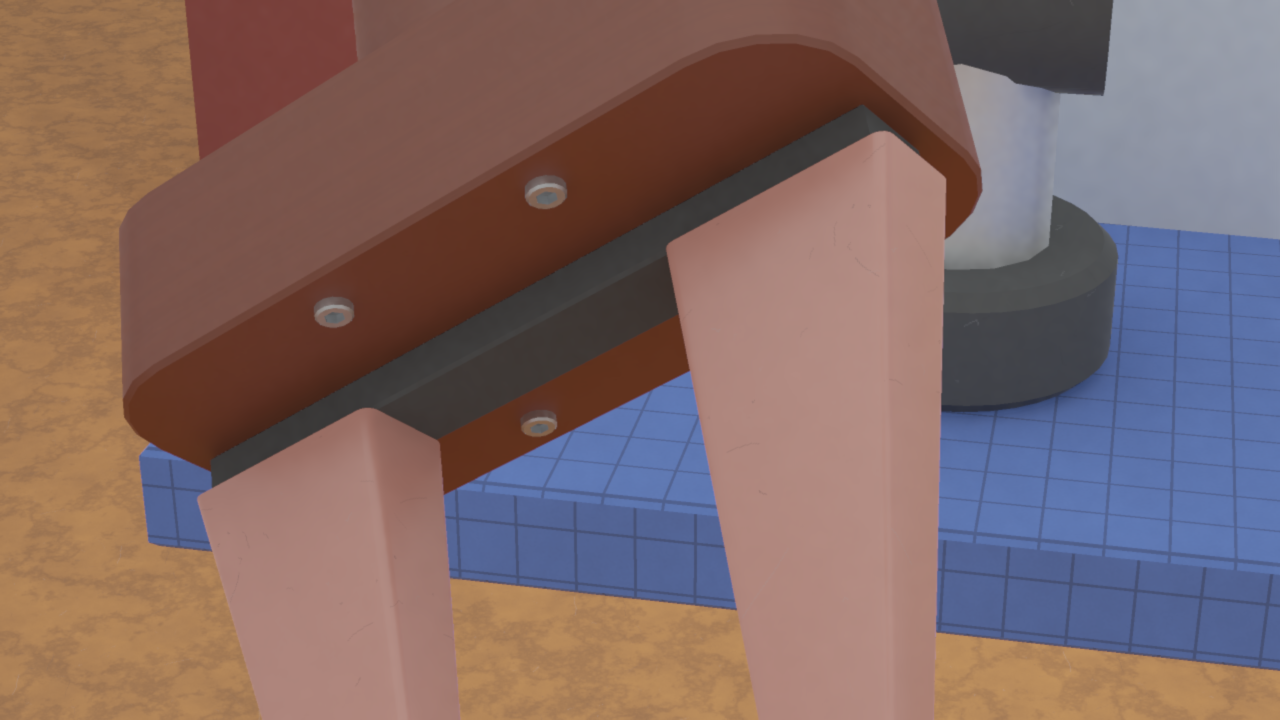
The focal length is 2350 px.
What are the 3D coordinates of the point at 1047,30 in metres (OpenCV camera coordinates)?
(0.101, -0.082, 0.585)

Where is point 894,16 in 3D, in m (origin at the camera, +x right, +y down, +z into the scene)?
(0.031, -0.041, 0.284)

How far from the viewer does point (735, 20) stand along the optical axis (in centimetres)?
26.2

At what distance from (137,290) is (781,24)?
98mm

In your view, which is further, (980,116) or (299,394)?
(980,116)

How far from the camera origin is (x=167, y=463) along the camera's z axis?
0.610 m

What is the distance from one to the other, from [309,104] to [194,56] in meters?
2.588

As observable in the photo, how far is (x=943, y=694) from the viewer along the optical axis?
6.721 ft

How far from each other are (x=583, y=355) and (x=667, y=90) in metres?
0.046

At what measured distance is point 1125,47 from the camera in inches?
28.18

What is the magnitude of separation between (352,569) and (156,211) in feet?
0.185

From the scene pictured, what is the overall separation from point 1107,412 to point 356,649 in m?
0.373

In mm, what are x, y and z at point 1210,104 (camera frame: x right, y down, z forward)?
(174, -78, 717)

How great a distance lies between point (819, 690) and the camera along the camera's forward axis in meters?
0.248

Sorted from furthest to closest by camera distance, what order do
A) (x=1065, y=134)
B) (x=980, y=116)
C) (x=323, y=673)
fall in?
(x=1065, y=134)
(x=980, y=116)
(x=323, y=673)

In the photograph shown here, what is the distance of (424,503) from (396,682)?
0.028 m

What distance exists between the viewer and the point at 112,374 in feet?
8.576

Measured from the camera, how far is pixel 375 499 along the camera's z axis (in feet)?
0.974

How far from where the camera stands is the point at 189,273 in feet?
0.993

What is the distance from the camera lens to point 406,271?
0.289 metres

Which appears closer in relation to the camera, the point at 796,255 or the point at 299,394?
the point at 796,255

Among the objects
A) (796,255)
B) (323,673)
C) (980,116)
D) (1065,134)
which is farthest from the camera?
(1065,134)
